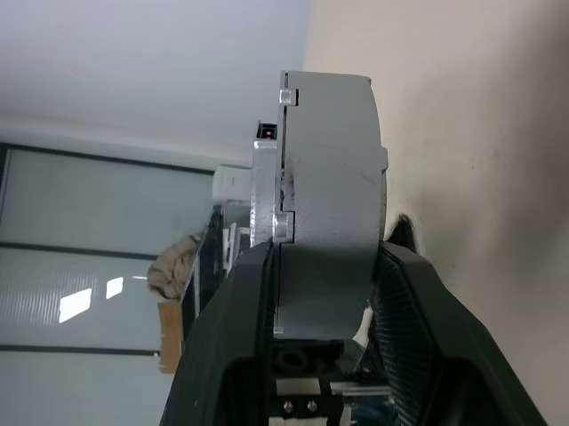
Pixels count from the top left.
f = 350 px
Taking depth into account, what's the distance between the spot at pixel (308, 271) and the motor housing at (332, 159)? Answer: 3.0 centimetres
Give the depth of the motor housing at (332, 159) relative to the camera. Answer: 9.2 centimetres
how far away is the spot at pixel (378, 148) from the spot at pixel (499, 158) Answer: 11.2 centimetres
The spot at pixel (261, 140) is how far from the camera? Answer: 11.1 centimetres
